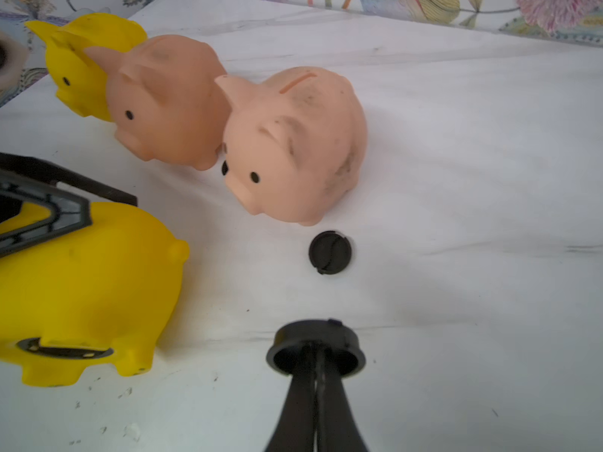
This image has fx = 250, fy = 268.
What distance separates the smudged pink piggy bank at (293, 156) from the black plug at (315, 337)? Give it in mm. 97
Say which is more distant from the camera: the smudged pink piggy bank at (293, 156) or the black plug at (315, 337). smudged pink piggy bank
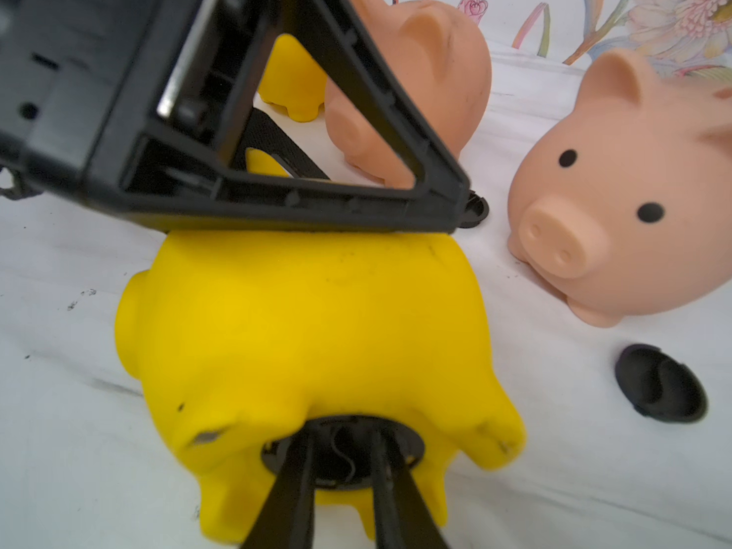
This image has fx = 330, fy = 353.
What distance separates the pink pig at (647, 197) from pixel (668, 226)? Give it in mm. 12
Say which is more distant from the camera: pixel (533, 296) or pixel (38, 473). pixel (533, 296)
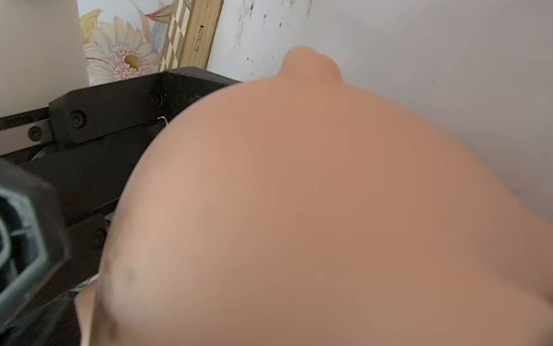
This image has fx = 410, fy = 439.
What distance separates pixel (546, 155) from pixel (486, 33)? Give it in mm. 37
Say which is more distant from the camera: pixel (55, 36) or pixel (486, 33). pixel (55, 36)
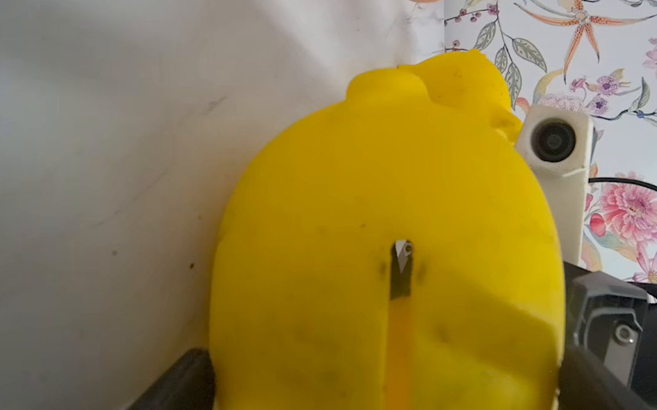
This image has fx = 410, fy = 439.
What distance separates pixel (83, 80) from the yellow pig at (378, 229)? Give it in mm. 68
